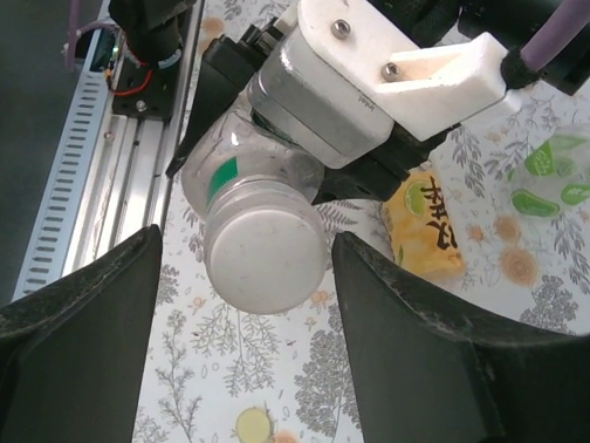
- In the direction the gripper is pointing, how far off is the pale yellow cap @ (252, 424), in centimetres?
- Around 1.6 cm.
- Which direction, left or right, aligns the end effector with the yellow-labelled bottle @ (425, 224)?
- Right.
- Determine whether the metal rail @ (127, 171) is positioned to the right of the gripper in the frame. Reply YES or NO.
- NO.
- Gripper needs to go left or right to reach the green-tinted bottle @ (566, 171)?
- Right.
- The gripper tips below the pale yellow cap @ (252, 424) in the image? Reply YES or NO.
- NO.
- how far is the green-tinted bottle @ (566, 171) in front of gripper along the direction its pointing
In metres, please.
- Around 0.202 m.
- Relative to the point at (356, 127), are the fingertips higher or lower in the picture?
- Lower.
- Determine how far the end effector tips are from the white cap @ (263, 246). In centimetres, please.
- Around 0.9 cm.
